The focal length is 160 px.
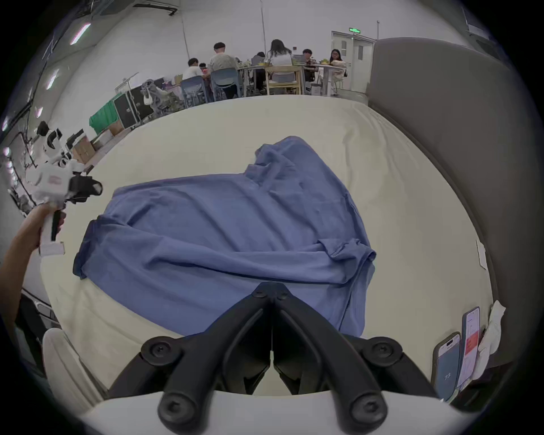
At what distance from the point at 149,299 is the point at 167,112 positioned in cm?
455.3

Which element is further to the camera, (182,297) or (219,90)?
(219,90)

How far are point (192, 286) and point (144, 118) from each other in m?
6.089

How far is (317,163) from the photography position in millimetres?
336

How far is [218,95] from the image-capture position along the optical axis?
2361 mm

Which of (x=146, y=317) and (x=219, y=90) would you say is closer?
(x=146, y=317)

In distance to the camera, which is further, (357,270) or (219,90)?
(219,90)

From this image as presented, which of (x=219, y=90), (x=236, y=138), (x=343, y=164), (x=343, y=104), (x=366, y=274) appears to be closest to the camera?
(x=366, y=274)

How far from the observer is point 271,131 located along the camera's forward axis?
0.485 m

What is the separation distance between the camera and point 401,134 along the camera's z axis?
49.3cm

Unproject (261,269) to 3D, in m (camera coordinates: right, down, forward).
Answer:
(-0.013, 0.062, 0.188)

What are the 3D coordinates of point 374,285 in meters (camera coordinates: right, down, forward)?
(0.147, 0.098, 0.189)

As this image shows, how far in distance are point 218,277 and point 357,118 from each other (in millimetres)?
798

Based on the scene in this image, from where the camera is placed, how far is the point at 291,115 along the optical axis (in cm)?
58.7

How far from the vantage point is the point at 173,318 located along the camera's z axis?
0.159 metres

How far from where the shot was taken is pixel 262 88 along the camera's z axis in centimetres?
321.1

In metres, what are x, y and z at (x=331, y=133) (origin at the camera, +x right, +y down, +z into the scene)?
(0.197, -0.278, 0.462)

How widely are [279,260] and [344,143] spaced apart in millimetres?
409

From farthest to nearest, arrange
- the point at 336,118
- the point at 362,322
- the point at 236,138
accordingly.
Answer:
the point at 336,118 → the point at 236,138 → the point at 362,322

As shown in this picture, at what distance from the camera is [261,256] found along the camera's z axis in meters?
0.196

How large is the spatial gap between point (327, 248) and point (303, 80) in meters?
3.329

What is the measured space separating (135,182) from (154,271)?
1.242 ft

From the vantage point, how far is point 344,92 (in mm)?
3704
